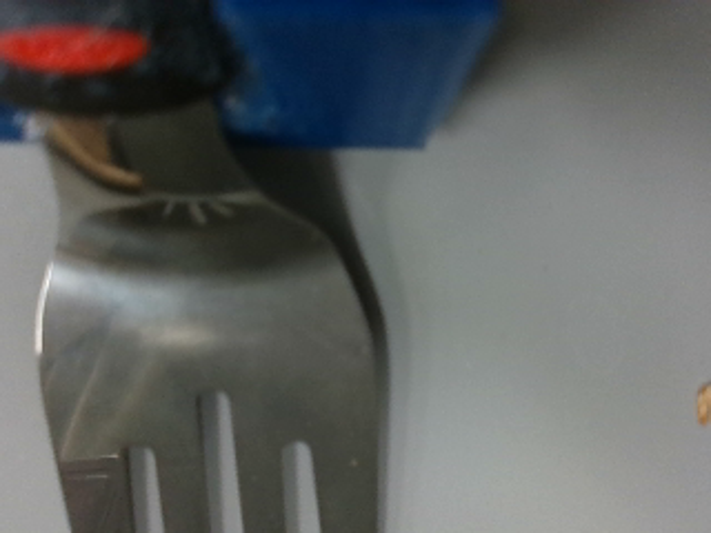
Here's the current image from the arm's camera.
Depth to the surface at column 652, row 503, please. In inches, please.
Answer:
3.8 in
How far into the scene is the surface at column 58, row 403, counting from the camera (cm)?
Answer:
8.2 cm
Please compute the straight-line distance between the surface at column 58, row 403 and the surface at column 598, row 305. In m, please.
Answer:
0.067 m
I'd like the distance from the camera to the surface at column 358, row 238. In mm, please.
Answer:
83 mm
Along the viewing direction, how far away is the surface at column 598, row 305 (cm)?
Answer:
8.6 cm
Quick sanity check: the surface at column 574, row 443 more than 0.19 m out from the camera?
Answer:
no
